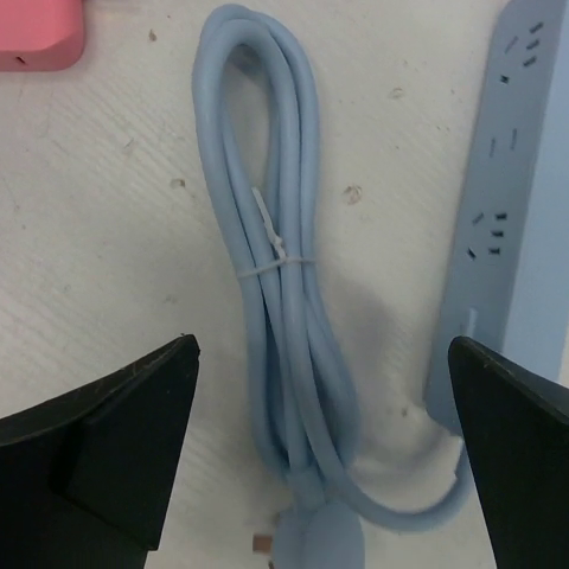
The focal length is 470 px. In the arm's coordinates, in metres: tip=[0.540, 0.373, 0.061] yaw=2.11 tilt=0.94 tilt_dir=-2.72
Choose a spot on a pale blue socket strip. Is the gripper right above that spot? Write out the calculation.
Pale blue socket strip: at (537, 178)
Going straight down, the gripper lands at: (320, 346)
Error right in the image: about 0.069 m
Error up in the image: about 0.054 m
Image right, in the arm's axes = (cos(yaw), sin(yaw)) = (cos(2.11), sin(2.11)) = (-0.513, 0.858)
Image up, in the arm's axes = (-sin(yaw), cos(yaw)) = (-0.858, -0.513)
Move = error right * image right + error up * image up = 0.069 * (-0.513, 0.858) + 0.054 * (-0.858, -0.513) = (-0.082, 0.032) m
Goal = tip + move = (0.540, 0.373) + (-0.082, 0.032) = (0.458, 0.405) m
Length of the move = sqrt((-0.082)^2 + 0.032^2) = 0.088 m
Lined up (within 0.02 m)? 0.088 >= 0.02, so no
